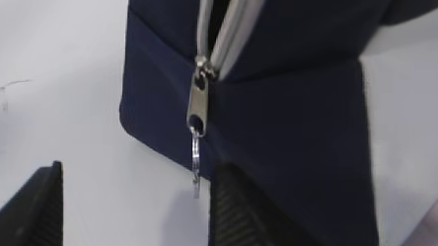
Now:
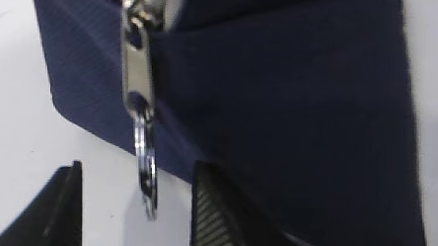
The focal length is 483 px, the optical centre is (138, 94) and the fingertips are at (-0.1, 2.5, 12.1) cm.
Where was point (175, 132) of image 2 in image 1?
[215, 146]
